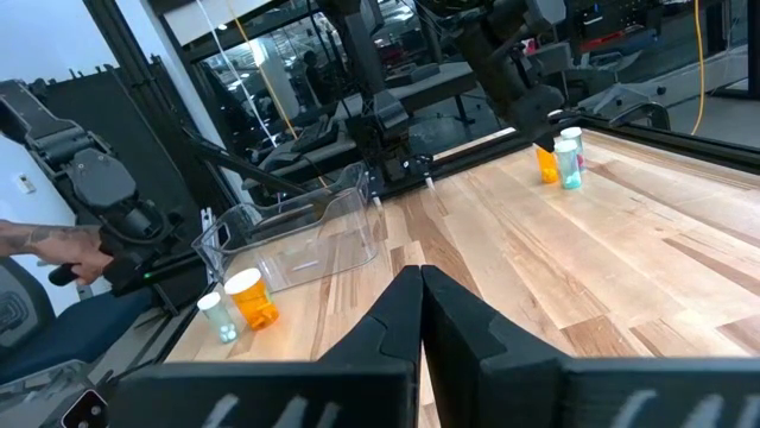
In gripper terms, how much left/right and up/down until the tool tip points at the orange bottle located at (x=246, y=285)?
Left by 17.8 centimeters, then down by 18.3 centimeters
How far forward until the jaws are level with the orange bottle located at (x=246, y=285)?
29.7 centimeters
